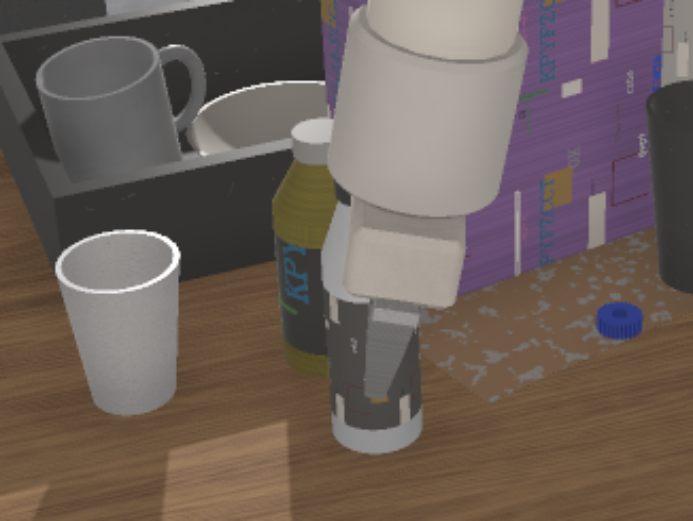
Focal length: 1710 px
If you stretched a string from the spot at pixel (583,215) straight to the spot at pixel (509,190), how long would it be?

About 6.5 centimeters

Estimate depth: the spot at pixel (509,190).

About 100.3 centimeters

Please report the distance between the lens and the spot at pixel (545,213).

About 102.5 centimeters

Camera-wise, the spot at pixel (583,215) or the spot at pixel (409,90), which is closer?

The spot at pixel (409,90)

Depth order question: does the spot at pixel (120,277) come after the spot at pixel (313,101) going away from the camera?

No

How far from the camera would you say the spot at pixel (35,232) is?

About 111.5 centimeters

